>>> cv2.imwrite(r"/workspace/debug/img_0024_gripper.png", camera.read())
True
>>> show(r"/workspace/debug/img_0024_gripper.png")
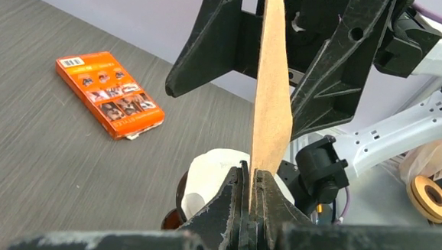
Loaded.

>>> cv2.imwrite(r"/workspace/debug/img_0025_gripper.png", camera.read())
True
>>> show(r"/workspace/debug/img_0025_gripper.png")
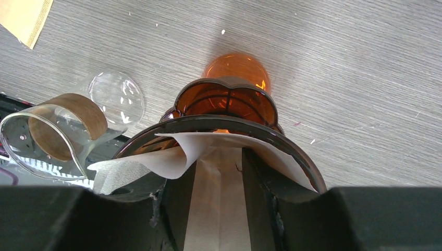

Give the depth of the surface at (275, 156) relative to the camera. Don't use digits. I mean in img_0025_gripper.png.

Nine centimetres

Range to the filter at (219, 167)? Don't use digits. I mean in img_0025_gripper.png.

Thirteen centimetres

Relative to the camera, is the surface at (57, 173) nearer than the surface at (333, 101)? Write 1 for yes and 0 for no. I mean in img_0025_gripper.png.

1

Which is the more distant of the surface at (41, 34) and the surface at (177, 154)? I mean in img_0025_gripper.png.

The surface at (41, 34)

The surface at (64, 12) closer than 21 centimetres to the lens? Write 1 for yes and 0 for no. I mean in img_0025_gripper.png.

0

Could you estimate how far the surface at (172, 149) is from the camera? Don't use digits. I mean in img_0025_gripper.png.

Nine centimetres

